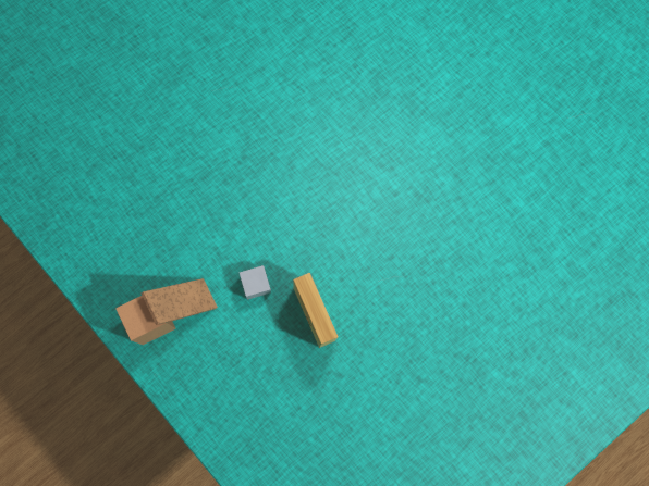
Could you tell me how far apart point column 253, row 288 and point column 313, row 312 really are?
3.9 inches.
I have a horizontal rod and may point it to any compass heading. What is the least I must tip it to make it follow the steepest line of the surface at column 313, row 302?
0°.
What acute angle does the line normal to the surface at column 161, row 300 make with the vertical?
55°.
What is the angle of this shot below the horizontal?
79°.
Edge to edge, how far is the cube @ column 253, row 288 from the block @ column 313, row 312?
1.2 inches.
